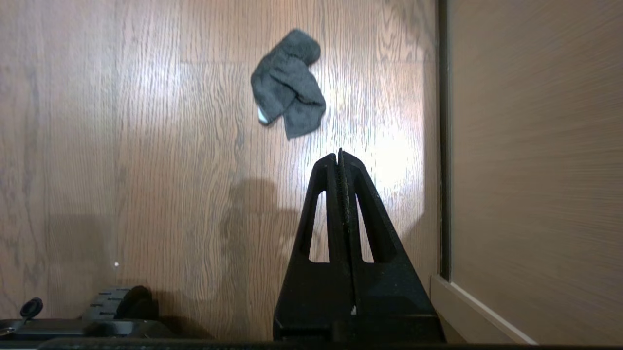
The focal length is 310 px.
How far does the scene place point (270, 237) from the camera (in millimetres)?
602

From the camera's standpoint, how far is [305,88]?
562 mm

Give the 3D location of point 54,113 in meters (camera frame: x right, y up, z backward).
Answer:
(-0.498, 0.115, -0.601)

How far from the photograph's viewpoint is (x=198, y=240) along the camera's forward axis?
599 mm

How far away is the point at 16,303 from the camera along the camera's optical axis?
0.592m

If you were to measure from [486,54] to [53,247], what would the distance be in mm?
830

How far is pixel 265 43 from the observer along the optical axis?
0.613 m

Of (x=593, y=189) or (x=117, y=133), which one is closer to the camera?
(x=593, y=189)

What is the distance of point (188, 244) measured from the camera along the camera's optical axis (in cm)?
59.9

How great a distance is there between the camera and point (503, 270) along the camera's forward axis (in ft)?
1.299

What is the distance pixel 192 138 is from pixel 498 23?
0.538m

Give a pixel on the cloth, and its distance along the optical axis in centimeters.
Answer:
(288,96), 58.2 centimeters

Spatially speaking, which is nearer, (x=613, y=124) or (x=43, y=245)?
(x=613, y=124)

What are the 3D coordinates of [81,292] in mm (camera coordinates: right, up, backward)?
(-442, -234, -594)

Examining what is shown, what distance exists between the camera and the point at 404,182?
61.1cm

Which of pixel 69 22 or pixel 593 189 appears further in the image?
pixel 69 22

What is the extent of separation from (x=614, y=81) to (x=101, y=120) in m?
0.747

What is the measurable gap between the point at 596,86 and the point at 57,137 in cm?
81.7
